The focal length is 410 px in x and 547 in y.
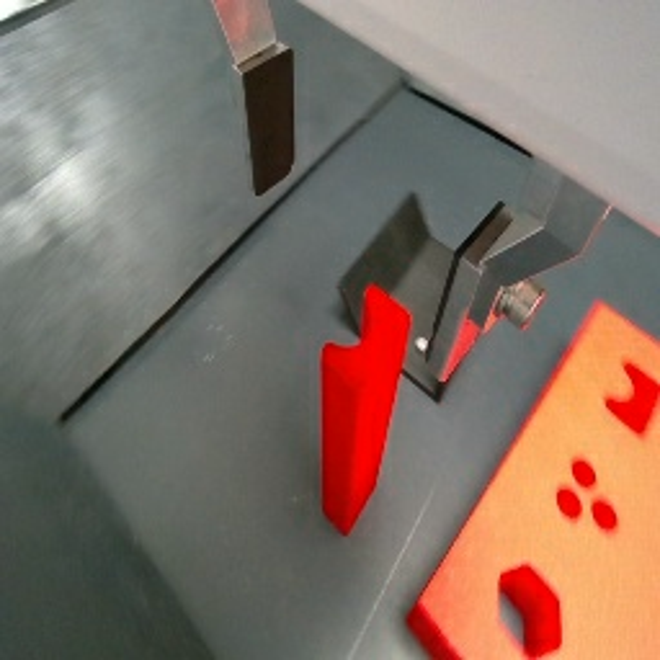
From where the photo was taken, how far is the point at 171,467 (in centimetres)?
30.7

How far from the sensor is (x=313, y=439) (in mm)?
317

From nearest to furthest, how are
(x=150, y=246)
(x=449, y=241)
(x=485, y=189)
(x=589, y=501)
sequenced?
(x=589, y=501), (x=150, y=246), (x=449, y=241), (x=485, y=189)

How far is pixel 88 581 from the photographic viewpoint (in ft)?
0.768

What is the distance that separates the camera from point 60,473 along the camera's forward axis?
280 mm

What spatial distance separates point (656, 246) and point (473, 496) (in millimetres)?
301

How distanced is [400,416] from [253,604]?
0.491 feet

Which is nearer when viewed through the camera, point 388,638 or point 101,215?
point 388,638

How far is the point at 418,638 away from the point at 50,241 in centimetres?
34.6

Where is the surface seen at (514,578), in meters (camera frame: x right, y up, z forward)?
(0.107, -0.103, 0.223)

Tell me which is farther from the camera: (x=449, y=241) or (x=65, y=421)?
(x=449, y=241)

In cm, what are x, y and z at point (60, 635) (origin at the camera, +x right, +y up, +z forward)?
(-13.4, -11.7, 20.5)

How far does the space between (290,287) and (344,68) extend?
9.22 inches

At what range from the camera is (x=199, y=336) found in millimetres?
362

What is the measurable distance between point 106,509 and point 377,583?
190mm

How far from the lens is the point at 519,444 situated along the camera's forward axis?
259 millimetres

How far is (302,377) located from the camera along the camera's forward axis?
0.342m

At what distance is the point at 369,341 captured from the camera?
6.83 inches

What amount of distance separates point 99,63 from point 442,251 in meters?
0.333

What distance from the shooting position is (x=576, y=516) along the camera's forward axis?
23.7cm

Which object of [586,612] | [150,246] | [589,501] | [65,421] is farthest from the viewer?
[150,246]

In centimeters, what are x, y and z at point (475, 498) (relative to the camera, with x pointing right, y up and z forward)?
(11.2, -9.1, 29.4)

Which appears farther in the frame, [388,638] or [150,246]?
[150,246]
